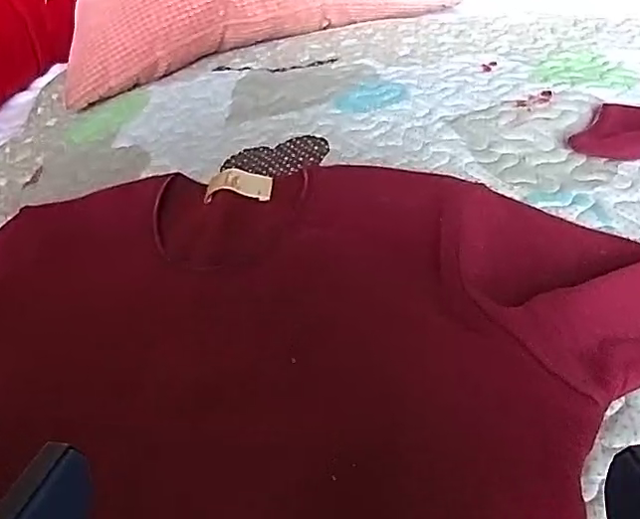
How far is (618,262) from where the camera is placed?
0.292m

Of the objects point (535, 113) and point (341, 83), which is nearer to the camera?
point (535, 113)

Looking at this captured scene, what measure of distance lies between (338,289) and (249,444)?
3.93 inches

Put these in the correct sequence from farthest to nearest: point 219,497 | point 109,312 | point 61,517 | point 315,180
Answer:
point 315,180 > point 109,312 > point 219,497 > point 61,517

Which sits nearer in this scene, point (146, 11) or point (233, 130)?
point (233, 130)

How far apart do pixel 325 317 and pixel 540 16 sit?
44.4cm

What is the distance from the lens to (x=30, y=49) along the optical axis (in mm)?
663

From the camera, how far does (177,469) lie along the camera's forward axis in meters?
0.244

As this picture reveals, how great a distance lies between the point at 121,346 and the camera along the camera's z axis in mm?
308

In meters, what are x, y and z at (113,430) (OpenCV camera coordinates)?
(-0.095, 0.078, 0.263)

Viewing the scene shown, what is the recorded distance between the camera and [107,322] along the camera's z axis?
32.3 cm

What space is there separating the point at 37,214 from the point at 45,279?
0.073 m

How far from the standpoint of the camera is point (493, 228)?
1.080ft

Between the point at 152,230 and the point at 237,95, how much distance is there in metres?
0.189

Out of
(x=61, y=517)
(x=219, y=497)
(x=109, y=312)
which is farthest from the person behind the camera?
(x=109, y=312)

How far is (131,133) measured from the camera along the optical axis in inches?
20.41

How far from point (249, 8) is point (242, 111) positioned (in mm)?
140

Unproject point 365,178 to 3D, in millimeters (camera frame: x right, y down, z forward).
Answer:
(29, -51, 385)

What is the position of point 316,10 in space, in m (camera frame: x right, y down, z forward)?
(-0.005, -0.252, 0.587)

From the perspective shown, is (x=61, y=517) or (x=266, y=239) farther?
(x=266, y=239)

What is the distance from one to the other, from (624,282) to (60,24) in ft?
2.330

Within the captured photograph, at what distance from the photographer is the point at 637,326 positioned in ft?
0.799

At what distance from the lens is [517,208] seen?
1.113 feet
